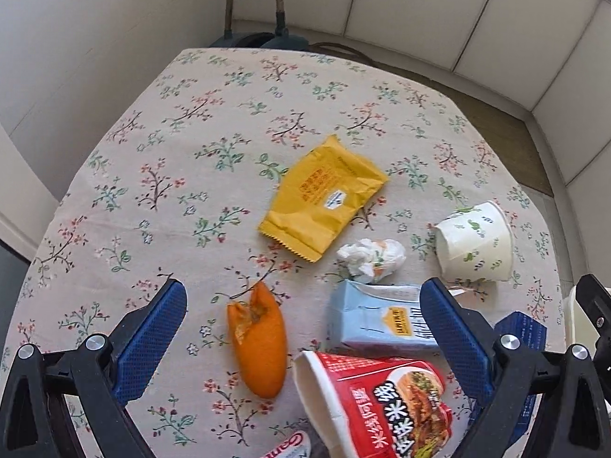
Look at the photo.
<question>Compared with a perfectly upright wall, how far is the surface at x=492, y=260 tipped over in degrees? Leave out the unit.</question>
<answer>59</answer>
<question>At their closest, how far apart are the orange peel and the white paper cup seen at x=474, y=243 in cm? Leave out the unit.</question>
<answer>14.6</answer>
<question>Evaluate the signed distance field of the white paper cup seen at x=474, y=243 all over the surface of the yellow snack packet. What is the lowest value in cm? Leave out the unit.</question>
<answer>6.6</answer>
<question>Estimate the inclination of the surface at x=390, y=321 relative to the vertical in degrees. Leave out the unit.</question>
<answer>62</answer>
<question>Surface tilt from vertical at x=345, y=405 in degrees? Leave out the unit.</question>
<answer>65</answer>
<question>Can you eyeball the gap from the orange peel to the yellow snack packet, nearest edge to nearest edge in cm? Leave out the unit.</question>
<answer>3.7</answer>
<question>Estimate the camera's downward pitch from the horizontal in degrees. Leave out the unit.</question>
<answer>63</answer>
